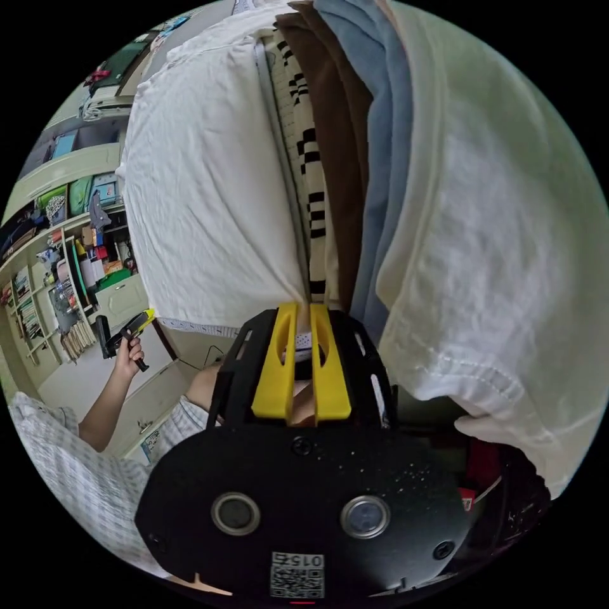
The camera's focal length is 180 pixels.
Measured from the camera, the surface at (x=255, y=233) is 208 millimeters away.
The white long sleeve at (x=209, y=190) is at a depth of 193 millimeters.
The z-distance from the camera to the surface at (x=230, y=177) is 178 millimeters.
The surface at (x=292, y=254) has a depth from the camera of 216 millimeters.
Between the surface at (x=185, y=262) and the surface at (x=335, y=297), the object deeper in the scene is the surface at (x=185, y=262).
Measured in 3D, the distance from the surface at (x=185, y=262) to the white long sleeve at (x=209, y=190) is 141 millimeters.
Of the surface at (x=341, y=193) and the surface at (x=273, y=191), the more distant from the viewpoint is the surface at (x=273, y=191).
